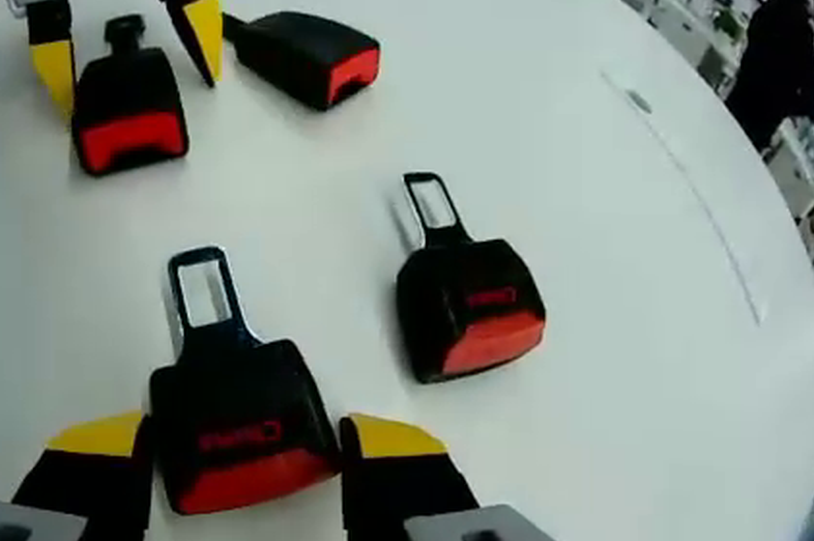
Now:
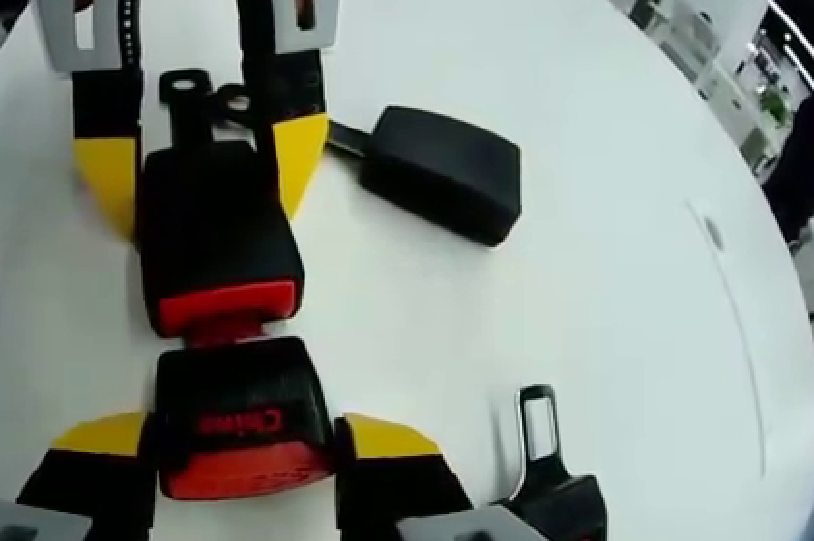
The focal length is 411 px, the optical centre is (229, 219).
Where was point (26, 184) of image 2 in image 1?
out of view
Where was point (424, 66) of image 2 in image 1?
out of view
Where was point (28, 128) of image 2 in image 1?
out of view
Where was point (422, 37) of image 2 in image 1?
out of view
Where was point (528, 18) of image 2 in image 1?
out of view
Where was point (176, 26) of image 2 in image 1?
out of view
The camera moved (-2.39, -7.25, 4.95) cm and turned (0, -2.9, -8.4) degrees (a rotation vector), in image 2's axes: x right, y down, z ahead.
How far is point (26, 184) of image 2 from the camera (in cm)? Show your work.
Match in image 1: out of view, so can't triangulate
Estimated depth ≈ 18.6 cm
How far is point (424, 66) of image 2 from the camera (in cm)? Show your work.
Match in image 1: out of view, so can't triangulate
Estimated depth ≈ 25.9 cm
